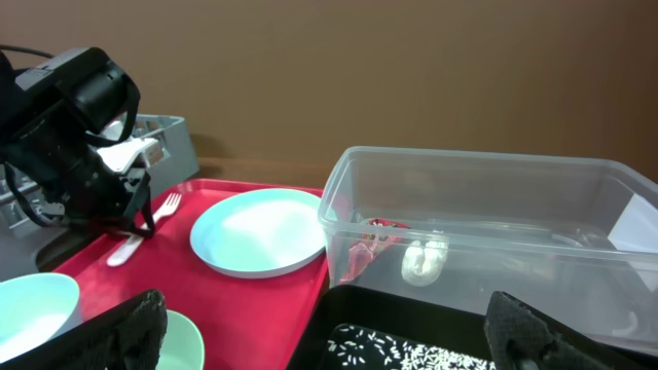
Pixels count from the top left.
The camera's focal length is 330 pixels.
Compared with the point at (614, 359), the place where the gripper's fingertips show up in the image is higher.
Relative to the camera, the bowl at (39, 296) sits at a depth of 31.2 centimeters.
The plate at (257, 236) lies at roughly 43.5 centimeters from the camera.
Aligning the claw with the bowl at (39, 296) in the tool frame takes 27.1 centimeters to the left and 15.5 centimeters down.
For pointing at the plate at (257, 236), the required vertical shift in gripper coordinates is down.
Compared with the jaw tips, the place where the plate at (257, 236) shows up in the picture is higher.
